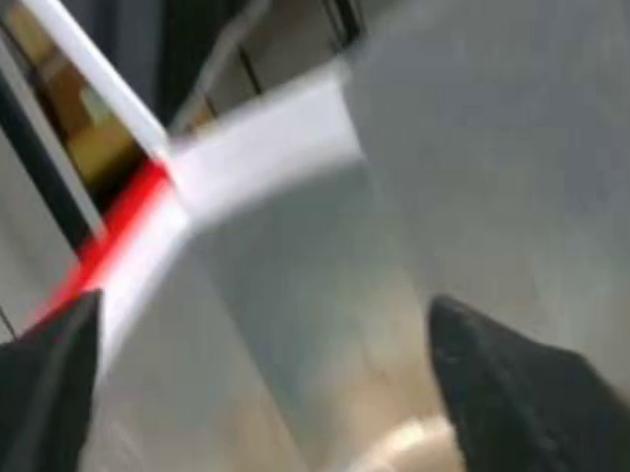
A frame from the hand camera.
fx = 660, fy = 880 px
Input: The spot at pixel (80, 4) — depth? Use cm. Just the number.
Output: 81.3
Input: The spot at pixel (172, 54) — depth? Use cm. Just the number.
Output: 86.8
Input: The spot at pixel (545, 306) — depth? Use cm. Just the number.
Output: 32.3
Input: The spot at pixel (344, 205) — depth? Use cm. Just the number.
Output: 31.0
Input: The spot at pixel (368, 196) — depth? Use cm. Just the number.
Output: 30.8
Input: The spot at pixel (553, 228) — depth? Use cm. Just the number.
Output: 30.9
